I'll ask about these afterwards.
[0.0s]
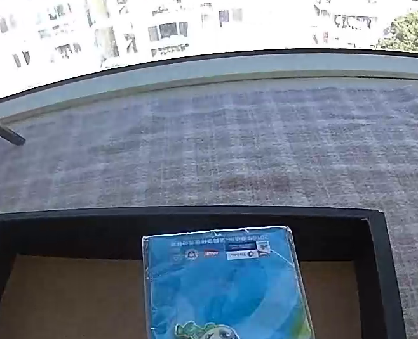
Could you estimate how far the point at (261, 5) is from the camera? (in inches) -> 19.0
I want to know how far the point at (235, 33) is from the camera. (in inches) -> 20.0
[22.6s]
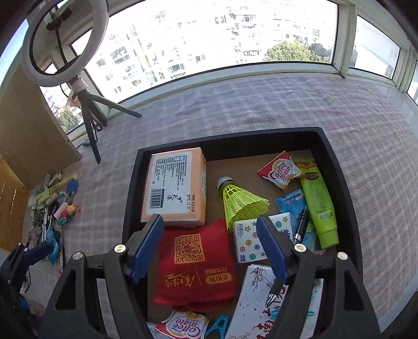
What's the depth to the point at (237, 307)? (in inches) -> 5.2
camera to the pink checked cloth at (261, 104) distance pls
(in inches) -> 13.1
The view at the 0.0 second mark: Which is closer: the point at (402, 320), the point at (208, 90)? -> point at (402, 320)
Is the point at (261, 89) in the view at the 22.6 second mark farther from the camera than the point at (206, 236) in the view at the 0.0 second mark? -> Yes.
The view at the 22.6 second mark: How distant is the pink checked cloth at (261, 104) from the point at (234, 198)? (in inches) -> 9.9
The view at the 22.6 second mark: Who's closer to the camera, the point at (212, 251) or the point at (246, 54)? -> point at (212, 251)
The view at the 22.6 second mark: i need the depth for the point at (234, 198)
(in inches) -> 7.8
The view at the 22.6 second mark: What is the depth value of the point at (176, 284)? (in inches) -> 5.9
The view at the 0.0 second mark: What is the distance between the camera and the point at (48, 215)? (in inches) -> 11.5
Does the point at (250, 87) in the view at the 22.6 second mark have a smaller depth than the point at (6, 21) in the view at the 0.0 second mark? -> Yes.
